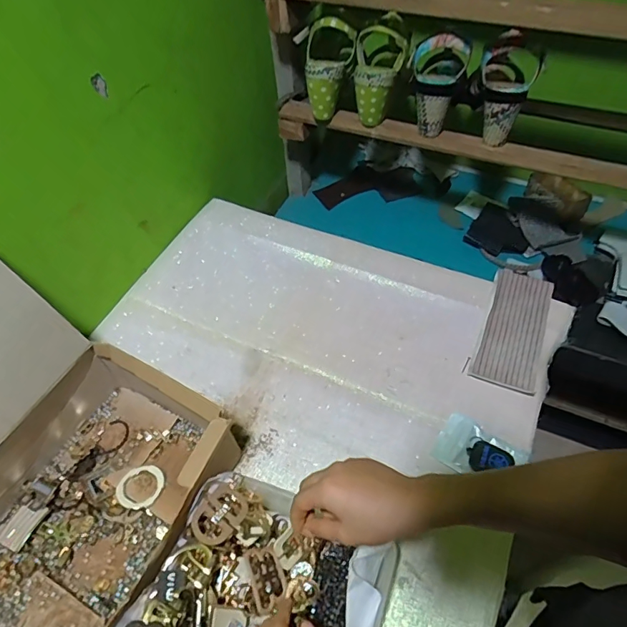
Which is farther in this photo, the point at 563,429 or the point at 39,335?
the point at 563,429

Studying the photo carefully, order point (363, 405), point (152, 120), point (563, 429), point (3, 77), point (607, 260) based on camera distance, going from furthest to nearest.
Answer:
point (563, 429) > point (607, 260) > point (152, 120) > point (363, 405) > point (3, 77)

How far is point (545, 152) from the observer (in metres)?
0.656

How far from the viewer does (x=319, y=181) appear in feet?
3.356

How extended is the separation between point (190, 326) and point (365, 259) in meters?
0.287

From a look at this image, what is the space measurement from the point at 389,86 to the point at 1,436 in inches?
26.31

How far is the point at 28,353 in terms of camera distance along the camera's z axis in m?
0.468

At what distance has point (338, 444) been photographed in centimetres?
54.8

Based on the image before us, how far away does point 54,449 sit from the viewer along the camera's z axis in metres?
0.545

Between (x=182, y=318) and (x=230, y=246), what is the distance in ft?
0.487

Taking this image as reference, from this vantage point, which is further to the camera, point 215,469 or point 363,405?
point 363,405

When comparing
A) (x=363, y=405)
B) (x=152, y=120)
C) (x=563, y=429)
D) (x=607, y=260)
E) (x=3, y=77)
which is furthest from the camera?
(x=563, y=429)

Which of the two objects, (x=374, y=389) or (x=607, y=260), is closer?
(x=374, y=389)

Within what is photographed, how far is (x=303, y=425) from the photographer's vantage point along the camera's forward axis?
56.2 cm

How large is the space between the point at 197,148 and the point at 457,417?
59.1cm

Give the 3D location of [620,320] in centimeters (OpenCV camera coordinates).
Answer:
(51.3, 1.1, 74.7)

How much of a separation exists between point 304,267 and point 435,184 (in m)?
0.483

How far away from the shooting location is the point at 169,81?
0.643 metres

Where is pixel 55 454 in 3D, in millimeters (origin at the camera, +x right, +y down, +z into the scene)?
(-313, 172, 543)

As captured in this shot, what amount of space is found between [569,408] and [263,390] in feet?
2.771

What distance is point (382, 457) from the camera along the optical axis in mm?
541

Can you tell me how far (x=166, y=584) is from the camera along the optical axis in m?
0.393

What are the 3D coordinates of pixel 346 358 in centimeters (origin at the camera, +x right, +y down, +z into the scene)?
(4.5, 6.3, 61.8)
